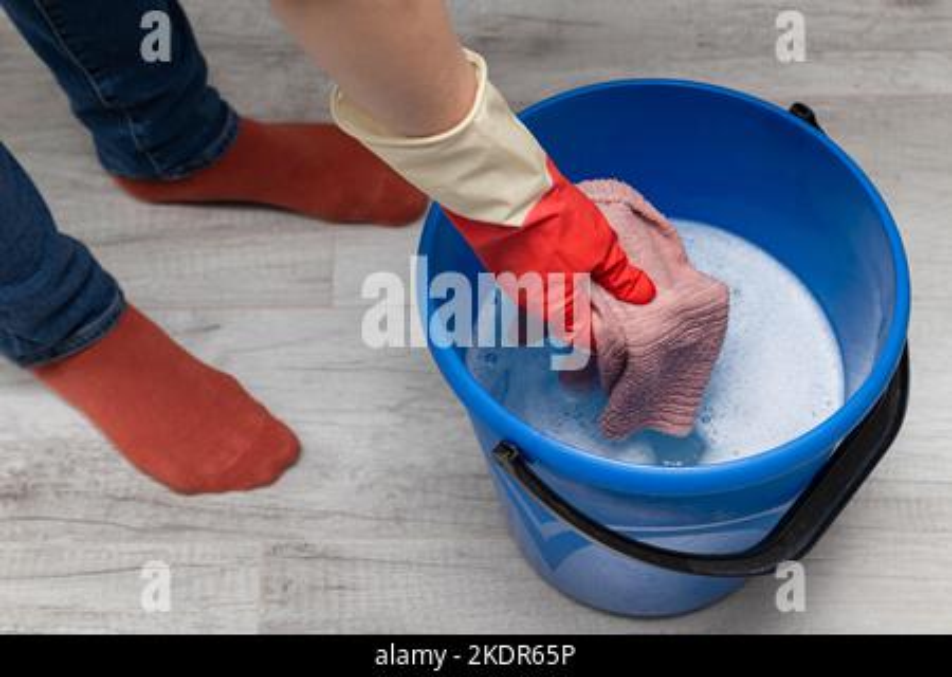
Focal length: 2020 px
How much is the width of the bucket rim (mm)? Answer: About 254 millimeters across.
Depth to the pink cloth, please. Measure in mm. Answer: It's 1226 millimeters away.
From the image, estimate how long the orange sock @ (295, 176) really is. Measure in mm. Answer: It comes to about 239 millimeters.
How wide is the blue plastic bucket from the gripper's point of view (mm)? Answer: Best guess: 318 millimeters.
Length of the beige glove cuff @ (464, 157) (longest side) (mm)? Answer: It's 128 millimeters long.
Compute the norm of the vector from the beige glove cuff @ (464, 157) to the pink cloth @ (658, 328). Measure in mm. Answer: My estimate is 195 millimeters.
